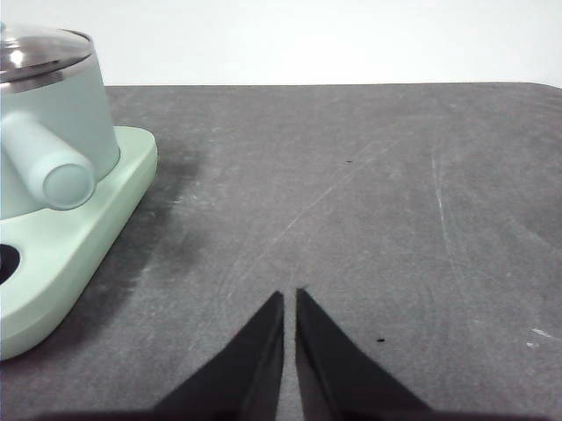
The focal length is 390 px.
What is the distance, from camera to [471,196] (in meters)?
0.387

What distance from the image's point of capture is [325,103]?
0.613 meters

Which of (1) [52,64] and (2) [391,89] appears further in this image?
(2) [391,89]

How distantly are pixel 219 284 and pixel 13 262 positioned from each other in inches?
4.97

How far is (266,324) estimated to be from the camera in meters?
0.097

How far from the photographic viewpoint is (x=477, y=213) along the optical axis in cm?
36.3

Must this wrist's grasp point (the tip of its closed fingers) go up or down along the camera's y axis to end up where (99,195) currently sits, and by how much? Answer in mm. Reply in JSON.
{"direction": "up", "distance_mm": 40}

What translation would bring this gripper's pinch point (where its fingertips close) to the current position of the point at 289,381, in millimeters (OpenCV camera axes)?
(0, 69, 103)

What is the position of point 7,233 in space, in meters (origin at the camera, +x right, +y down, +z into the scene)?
(-0.178, 0.016, 0.252)

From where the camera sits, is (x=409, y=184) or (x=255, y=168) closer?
(x=409, y=184)

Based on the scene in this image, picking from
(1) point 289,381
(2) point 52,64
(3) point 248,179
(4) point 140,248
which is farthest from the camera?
(3) point 248,179

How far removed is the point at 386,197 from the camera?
387 millimetres

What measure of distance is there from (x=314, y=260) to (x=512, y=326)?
140 mm

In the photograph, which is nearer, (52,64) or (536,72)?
(52,64)

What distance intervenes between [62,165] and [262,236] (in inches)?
6.83

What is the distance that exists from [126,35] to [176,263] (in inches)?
19.80

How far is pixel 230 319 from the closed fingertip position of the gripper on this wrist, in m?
0.152

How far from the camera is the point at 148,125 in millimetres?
540

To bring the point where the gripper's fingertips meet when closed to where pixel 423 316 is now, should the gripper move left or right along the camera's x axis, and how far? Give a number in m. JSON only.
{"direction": "right", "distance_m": 0.089}

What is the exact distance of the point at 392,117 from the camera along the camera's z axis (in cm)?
56.4

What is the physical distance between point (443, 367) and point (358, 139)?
1.062 feet

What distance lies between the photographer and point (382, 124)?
21.23 inches

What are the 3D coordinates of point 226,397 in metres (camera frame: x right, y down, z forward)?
(-0.011, 0.033, 0.070)

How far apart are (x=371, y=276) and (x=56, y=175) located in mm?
213

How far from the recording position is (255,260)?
0.311 meters

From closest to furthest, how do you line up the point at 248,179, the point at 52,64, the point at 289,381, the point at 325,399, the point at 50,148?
the point at 325,399 → the point at 50,148 → the point at 289,381 → the point at 52,64 → the point at 248,179

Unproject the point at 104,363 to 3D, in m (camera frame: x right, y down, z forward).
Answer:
(-0.109, 0.092, 0.236)
